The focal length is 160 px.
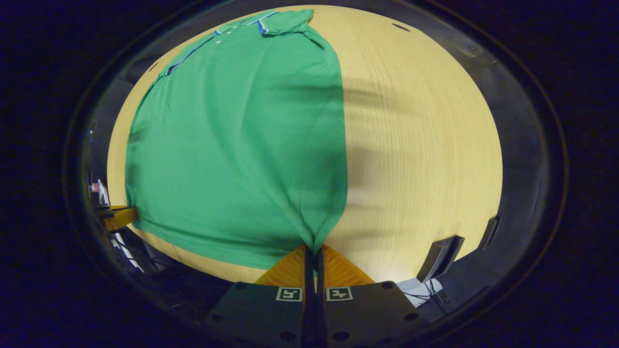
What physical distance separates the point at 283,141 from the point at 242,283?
117 mm

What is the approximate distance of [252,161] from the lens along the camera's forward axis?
0.117 meters

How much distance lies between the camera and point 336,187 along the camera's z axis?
0.119 m

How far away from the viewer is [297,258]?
0.352 ft

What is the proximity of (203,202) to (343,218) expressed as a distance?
13.1cm

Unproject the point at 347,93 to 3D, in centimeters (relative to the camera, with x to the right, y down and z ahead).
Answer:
(3.3, -8.5, 11.6)

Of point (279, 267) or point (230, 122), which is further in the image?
point (230, 122)

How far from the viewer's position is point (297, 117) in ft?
0.383

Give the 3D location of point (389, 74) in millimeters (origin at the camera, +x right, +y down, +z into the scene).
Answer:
(86, -128, 115)

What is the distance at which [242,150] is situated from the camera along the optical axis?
4.64 inches

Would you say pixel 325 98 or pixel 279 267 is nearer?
pixel 279 267

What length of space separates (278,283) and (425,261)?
0.164 metres

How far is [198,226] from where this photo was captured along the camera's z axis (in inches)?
4.88

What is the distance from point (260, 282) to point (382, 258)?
11.1cm

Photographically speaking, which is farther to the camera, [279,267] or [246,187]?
[246,187]

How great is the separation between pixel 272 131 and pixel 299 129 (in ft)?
0.072

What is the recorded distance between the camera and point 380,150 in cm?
11.6

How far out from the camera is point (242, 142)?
0.386ft

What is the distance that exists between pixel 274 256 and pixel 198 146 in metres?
0.140

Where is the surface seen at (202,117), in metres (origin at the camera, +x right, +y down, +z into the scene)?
(-0.108, -0.070, 0.117)

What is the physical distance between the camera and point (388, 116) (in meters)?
0.115
